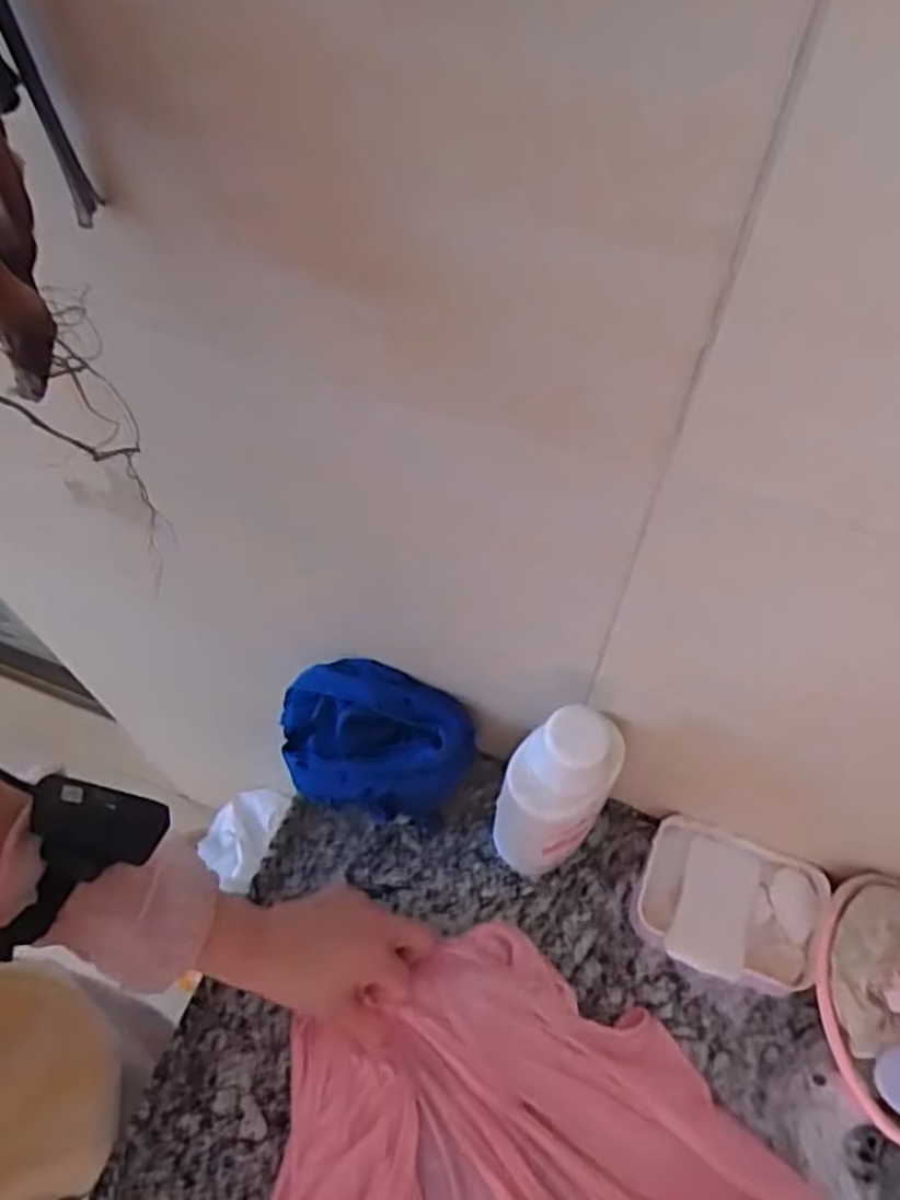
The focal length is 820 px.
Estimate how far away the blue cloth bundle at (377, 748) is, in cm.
62.0
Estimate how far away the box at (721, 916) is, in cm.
59.4
